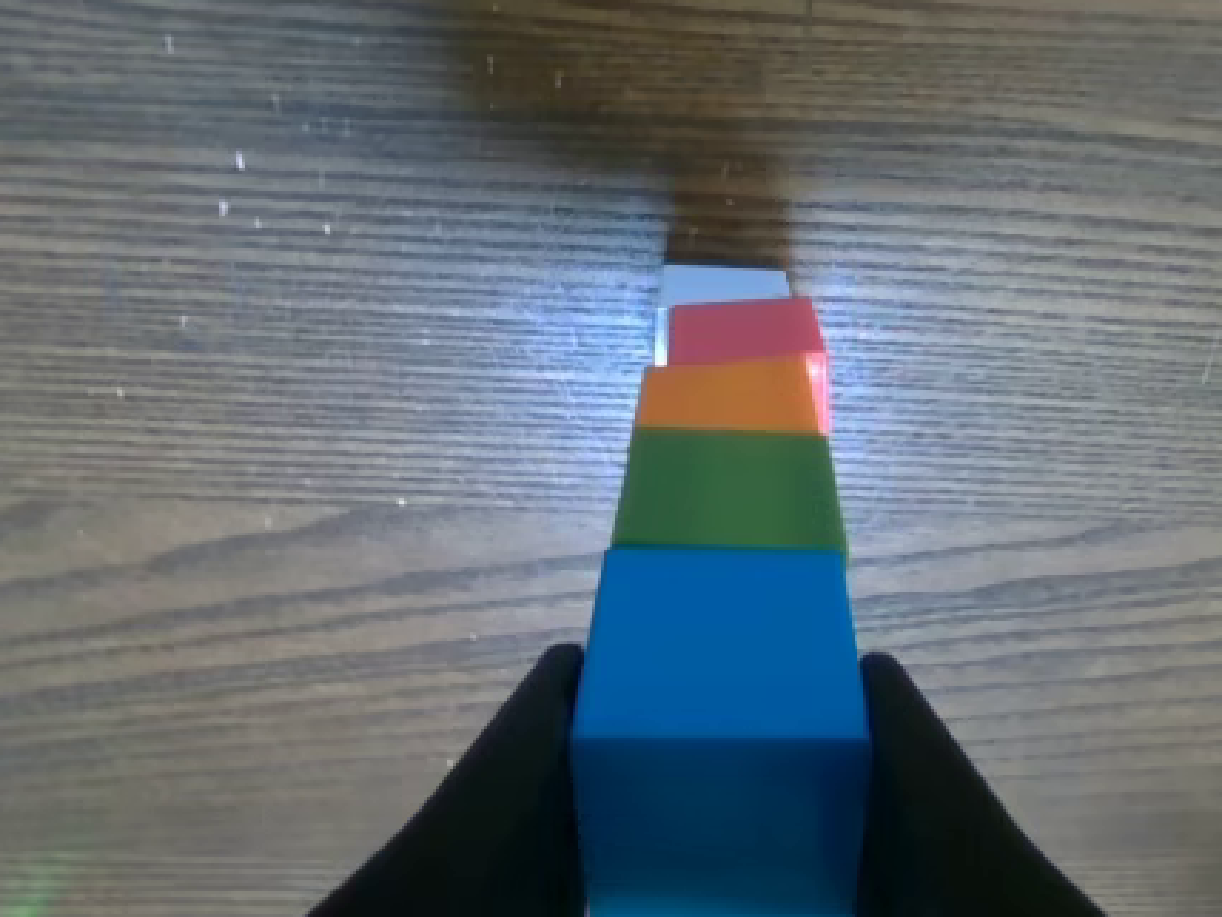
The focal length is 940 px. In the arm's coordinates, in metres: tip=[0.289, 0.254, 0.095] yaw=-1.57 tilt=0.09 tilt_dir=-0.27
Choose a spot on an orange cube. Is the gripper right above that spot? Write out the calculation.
Orange cube: at (733, 394)
Where the gripper would land: (719, 703)
Error right in the image ~ 0.002 m
Error up in the image ~ 0.018 m
Image right, in the arm's axes = (cos(yaw), sin(yaw)) = (cos(-1.57), sin(-1.57)) = (0.001, -1.000)
Image up, in the arm's axes = (-sin(yaw), cos(yaw)) = (1.000, 0.001)
Move = error right * image right + error up * image up = 0.002 * (0.001, -1.000) + 0.018 * (1.000, 0.001) = (0.018, -0.002) m
Target = tip + move = (0.289, 0.254) + (0.018, -0.002) = (0.307, 0.252) m
Length of the move = sqrt(0.018**2 + (-0.002)**2) = 0.018 m
Lined up (within 0.02 m)? 0.018 < 0.02, so yes
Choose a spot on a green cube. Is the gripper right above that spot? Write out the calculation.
Green cube: at (733, 491)
Where the gripper would land: (719, 703)
Error right in the image ~ 0.001 m
Error up in the image ~ 0.017 m
Image right, in the arm's axes = (cos(yaw), sin(yaw)) = (cos(-1.57), sin(-1.57)) = (0.001, -1.000)
Image up, in the arm's axes = (-sin(yaw), cos(yaw)) = (1.000, 0.001)
Move = error right * image right + error up * image up = 0.001 * (0.001, -1.000) + 0.017 * (1.000, 0.001) = (0.017, -0.001) m
Target = tip + move = (0.289, 0.254) + (0.017, -0.001) = (0.306, 0.253) m
Length of the move = sqrt(0.017**2 + (-0.001)**2) = 0.017 m
Lined up (within 0.02 m)? 0.017 < 0.02, so yes
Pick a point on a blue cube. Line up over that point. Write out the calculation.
Blue cube: at (722, 664)
Where the gripper would land: (719, 703)
Error right in the image ~ 0.000 m
Error up in the image ~ 0.014 m
Image right, in the arm's axes = (cos(yaw), sin(yaw)) = (cos(-1.57), sin(-1.57)) = (0.001, -1.000)
Image up, in the arm's axes = (-sin(yaw), cos(yaw)) = (1.000, 0.001)
Move = error right * image right + error up * image up = 0.000 * (0.001, -1.000) + 0.014 * (1.000, 0.001) = (0.014, 0.000) m
Target = tip + move = (0.289, 0.254) + (0.014, 0.000) = (0.303, 0.254) m
Length of the move = sqrt(0.014**2 + 0.000**2) = 0.014 m
Already lined up (within 0.02 m)? 0.014 < 0.02, so yes
